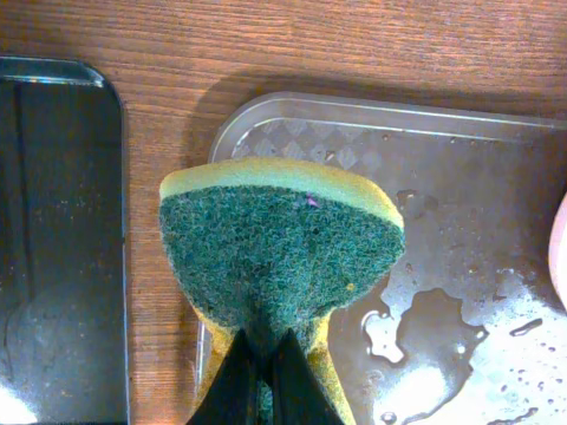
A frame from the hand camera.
Find which of the spot at (200, 243) and the spot at (132, 327) lies farther from the camera.
The spot at (132, 327).
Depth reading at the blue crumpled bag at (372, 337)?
Not in this picture.
What distance separates the yellow-green sponge at (280, 247) from the camera?
Around 85 millimeters.
Where in the image can you see a narrow glossy black tray?
(2, 236)
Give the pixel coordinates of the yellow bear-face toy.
Not in view.
